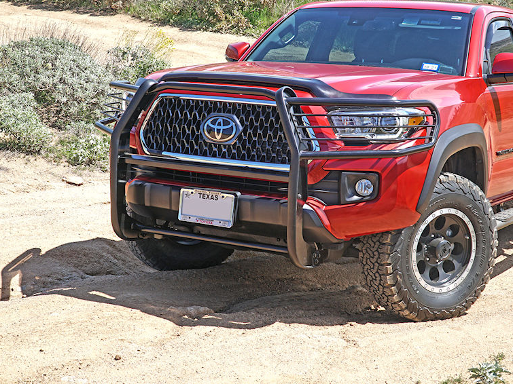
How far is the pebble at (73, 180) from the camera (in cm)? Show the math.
Edge pixels: (62, 178), (83, 182)
Physical size ≈ 24.6 cm
Size in pixels = √((83 − 62)² + (182 − 178)²) = 21 px
Focal length ≈ 660 px
Distance from the camera = focal length × physical size / size in pixels = 660 × 24.6 / 21 = 773.1 cm
